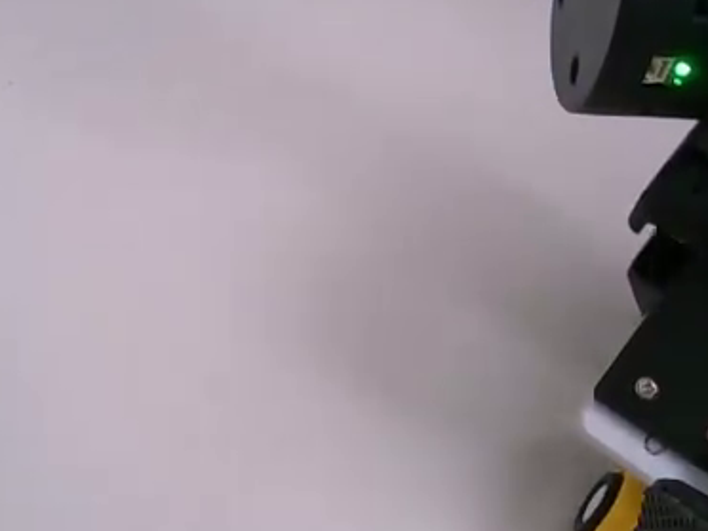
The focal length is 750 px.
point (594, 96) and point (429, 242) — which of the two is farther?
point (429, 242)

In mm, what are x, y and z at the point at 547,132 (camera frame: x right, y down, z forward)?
(98, -68, 391)

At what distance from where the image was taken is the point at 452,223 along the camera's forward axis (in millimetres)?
352

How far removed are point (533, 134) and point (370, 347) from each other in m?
0.15

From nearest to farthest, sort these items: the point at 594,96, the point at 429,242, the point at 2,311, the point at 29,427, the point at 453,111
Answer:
the point at 594,96 < the point at 29,427 < the point at 2,311 < the point at 429,242 < the point at 453,111

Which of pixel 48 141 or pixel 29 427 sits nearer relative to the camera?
pixel 29 427

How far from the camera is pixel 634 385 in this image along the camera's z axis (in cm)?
20.5

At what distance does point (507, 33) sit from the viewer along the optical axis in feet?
1.41

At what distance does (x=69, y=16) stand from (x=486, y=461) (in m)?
0.32

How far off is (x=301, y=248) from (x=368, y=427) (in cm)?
8.7

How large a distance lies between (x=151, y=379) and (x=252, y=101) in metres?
0.16

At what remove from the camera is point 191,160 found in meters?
0.35

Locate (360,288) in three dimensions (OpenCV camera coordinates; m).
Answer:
(0.002, 0.010, 0.326)

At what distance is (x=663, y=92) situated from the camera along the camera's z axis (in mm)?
155

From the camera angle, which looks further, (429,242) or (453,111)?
(453,111)

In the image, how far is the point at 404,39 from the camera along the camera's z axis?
41.8 cm

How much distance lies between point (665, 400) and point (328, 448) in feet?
0.42

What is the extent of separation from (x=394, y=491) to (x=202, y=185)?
0.16 metres

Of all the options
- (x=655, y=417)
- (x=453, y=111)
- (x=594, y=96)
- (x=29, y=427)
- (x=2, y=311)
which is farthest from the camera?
(x=453, y=111)

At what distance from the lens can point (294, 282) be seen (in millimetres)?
324

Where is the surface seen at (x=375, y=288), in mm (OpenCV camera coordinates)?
(9, 10, 327)

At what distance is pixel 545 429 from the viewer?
302mm

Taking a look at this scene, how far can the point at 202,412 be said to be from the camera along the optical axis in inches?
11.28
